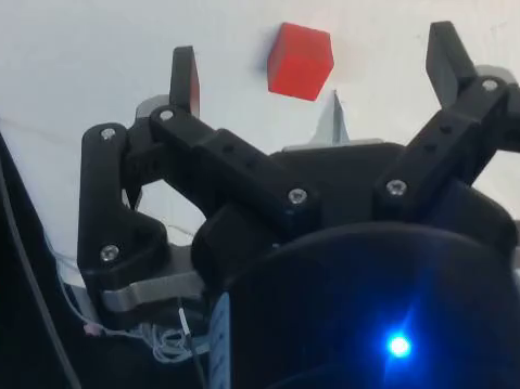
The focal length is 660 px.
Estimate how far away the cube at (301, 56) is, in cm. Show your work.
Real size ≈ 6.7 cm
Opposite edges: (292, 96), (309, 28)
Size in the image = √((309 - 292)² + (96 - 28)²) = 70 px
Depth = focal length × real size / size in the image = 660 × 6.7 / 70 = 63.2 cm
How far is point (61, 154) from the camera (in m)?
0.776
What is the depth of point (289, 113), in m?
0.721
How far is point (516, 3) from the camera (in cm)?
61.7
